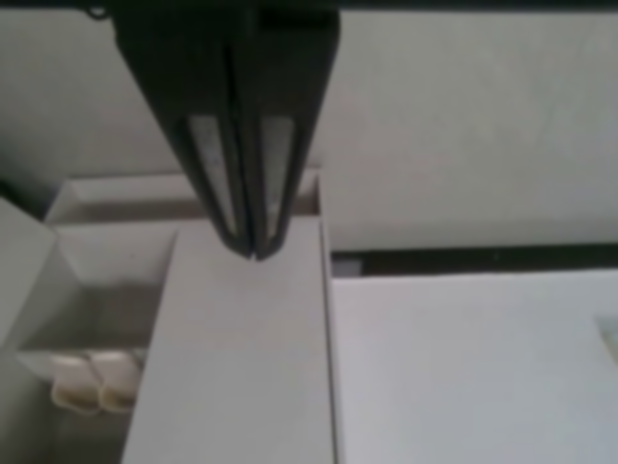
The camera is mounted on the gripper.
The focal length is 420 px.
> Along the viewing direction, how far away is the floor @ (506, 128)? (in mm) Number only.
746
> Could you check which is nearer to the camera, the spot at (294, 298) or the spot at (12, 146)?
spot at (294, 298)
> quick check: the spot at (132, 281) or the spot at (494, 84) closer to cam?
spot at (494, 84)
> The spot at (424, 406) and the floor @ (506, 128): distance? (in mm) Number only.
506
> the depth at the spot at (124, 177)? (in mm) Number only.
784
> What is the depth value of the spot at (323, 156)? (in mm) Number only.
775
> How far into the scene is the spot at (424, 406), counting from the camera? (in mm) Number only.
744
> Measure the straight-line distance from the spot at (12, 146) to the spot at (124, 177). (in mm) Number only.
207
